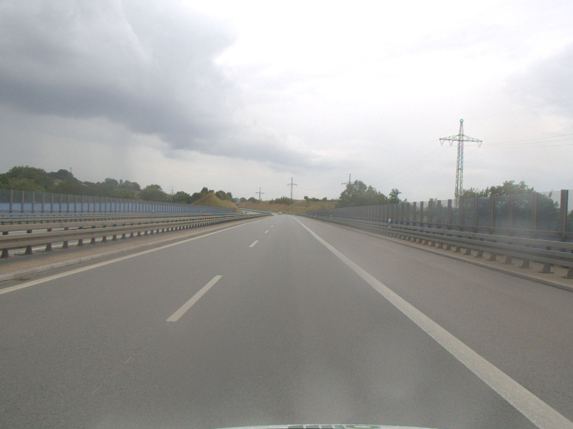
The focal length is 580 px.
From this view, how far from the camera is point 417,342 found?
6915 mm

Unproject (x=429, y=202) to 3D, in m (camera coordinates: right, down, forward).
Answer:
(8.15, -0.67, 32.58)

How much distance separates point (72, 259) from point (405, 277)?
9.47m

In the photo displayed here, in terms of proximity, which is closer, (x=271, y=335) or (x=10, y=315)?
(x=271, y=335)

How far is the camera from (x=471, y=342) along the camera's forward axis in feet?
22.6

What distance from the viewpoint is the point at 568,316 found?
28.7 ft

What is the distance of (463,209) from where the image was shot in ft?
87.2

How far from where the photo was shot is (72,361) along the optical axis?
6.01 meters

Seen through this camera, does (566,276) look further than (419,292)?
Yes

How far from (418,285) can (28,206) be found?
147 ft

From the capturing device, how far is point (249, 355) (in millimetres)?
6283

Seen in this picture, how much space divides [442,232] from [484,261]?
7.39m

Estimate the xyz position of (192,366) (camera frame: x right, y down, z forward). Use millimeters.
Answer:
(-935, 1448, 5805)

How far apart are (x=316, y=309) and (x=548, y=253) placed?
824 centimetres

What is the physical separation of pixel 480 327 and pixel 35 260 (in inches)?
471

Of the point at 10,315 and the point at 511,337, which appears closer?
the point at 511,337

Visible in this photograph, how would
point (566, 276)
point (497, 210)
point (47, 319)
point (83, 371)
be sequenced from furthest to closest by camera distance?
1. point (497, 210)
2. point (566, 276)
3. point (47, 319)
4. point (83, 371)

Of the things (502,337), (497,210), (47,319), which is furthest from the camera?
(497,210)

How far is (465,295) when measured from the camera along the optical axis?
1104cm

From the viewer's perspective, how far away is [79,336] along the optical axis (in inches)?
279

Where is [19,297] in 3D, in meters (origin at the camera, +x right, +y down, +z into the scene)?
(-4.62, 1.38, 10.19)

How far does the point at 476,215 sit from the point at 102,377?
2164 centimetres

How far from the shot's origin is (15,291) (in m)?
11.0
